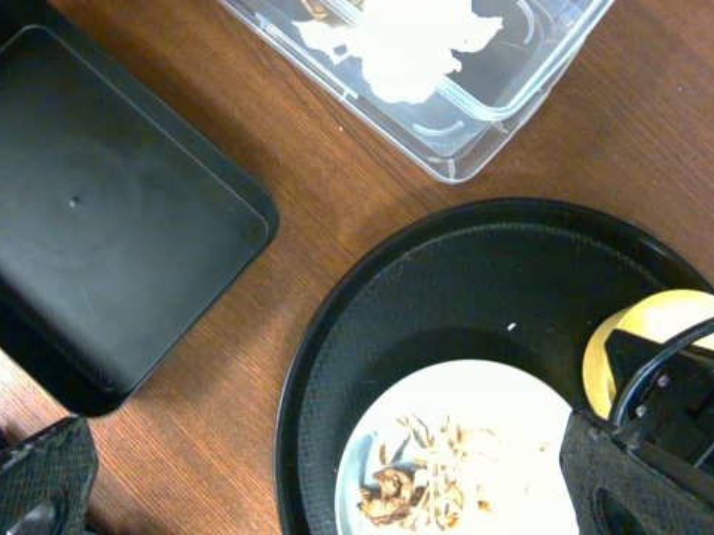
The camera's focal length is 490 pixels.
Comparing the pale plate at (496, 399) with the shallow black bin at (52, 198), which one lies farther from the fingertips of the gripper?
the shallow black bin
Which side of the frame should the yellow bowl at (670, 311) be slid toward to align with the gripper?
left
Up or down in the image: which way must the yellow bowl at (670, 311) move to reach the shallow black bin at (52, 198)?
up
Would the gripper's fingertips pass the yellow bowl at (670, 311) on a forward move of 10 centimeters? Answer yes or no.
no
